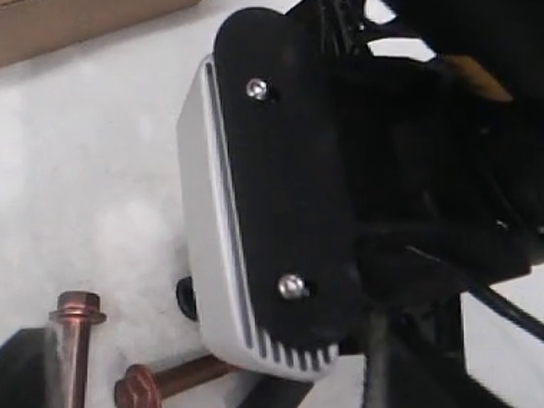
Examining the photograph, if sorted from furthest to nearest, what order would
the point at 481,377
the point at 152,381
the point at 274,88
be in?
1. the point at 481,377
2. the point at 152,381
3. the point at 274,88

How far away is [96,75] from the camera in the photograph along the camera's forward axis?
0.304 meters

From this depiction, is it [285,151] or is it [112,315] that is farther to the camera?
[112,315]

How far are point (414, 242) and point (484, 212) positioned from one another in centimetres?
2.1

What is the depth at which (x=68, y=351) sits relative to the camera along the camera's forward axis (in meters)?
0.245

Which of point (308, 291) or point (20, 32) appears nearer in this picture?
point (308, 291)

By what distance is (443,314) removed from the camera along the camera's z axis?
231mm

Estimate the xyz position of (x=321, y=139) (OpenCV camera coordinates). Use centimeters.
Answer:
(1.1, -1.4, 15.4)

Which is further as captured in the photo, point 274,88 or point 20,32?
point 20,32

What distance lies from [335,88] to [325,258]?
4.4 centimetres

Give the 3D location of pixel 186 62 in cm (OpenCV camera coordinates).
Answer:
(-4.1, -6.9, 33.8)

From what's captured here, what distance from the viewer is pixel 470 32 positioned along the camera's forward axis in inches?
5.36

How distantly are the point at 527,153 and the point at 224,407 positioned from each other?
0.169 meters

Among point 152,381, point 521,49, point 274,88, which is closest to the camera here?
point 521,49

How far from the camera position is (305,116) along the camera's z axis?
15.5 centimetres

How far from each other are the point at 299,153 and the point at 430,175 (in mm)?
35

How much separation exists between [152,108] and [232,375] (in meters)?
0.122

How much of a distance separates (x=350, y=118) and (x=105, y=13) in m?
0.167

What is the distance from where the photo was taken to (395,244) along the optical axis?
0.157m

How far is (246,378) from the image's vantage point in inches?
11.45

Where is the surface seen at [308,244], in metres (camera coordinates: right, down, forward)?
(0.007, 0.008, 0.146)

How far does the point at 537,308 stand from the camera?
0.419m

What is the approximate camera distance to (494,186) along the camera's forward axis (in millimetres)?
165
